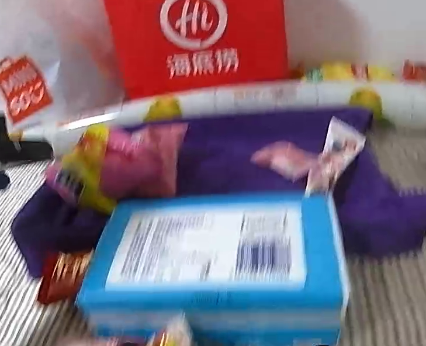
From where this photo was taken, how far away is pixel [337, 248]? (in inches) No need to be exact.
8 inches.

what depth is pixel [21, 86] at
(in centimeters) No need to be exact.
48 centimeters.

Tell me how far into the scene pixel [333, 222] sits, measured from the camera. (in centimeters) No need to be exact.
21 centimeters.

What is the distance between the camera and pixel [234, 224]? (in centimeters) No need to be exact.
22 centimeters.

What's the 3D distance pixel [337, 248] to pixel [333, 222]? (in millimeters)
22 millimeters.

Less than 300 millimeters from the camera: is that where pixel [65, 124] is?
No.

